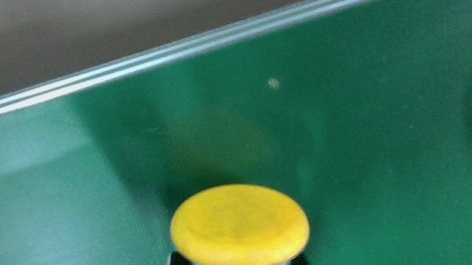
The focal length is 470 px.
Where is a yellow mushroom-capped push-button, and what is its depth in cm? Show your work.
Pixel: (237, 229)
Edges: (171, 230), (308, 230)
Size in pixels = 308 - 171 = 137 px
True size ~ 3.9 cm
Depth = focal length * true size / size in pixels = 470 * 3.9 / 137 = 13.4 cm
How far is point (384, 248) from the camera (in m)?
0.163
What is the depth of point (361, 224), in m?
0.159
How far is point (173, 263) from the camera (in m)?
0.148
